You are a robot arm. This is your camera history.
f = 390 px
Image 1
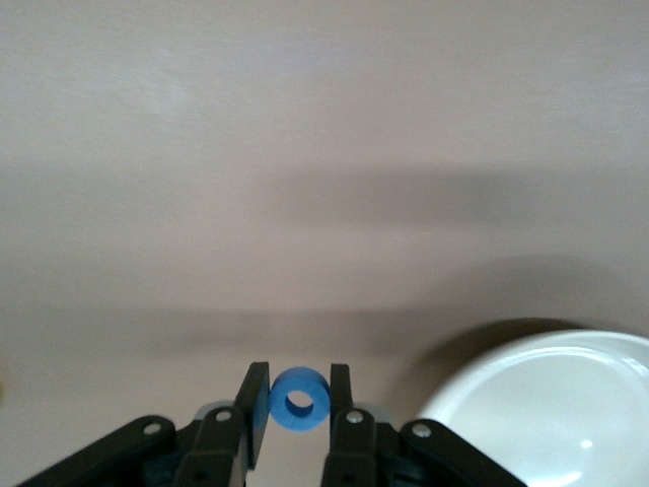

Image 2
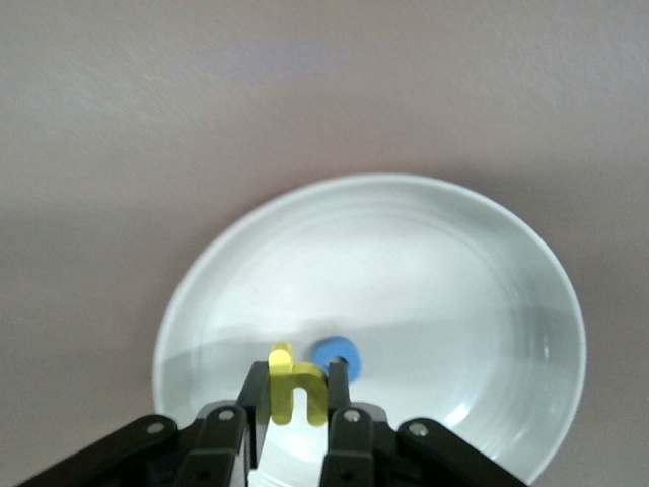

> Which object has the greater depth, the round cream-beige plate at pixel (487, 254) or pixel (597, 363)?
pixel (597, 363)
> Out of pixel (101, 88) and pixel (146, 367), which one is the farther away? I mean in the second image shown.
pixel (146, 367)
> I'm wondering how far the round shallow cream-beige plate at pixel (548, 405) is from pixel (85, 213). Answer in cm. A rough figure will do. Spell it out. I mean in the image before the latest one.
thirty centimetres
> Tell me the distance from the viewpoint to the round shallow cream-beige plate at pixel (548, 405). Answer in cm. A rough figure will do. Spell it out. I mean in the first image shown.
twenty-four centimetres
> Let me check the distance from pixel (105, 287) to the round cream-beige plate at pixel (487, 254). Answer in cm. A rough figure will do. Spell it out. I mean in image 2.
eighteen centimetres
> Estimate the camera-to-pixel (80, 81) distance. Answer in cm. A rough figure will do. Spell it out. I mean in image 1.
twenty centimetres
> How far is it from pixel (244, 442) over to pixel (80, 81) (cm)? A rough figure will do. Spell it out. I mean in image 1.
twenty centimetres
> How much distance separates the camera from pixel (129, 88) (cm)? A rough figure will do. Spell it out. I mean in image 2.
seventeen centimetres
